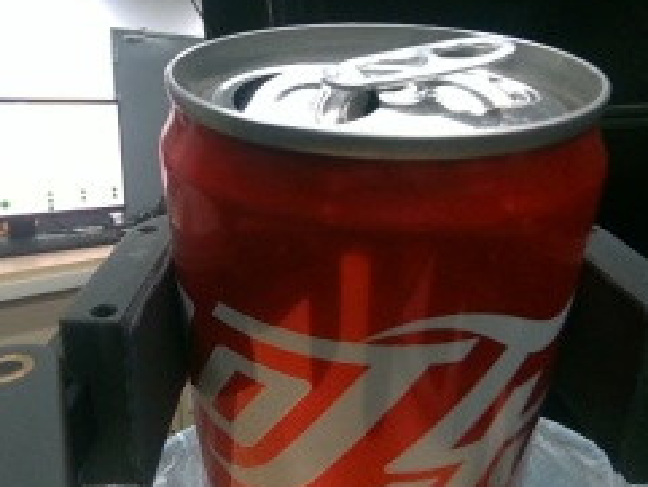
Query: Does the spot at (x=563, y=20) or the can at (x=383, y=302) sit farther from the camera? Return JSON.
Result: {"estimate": "spot at (x=563, y=20)"}
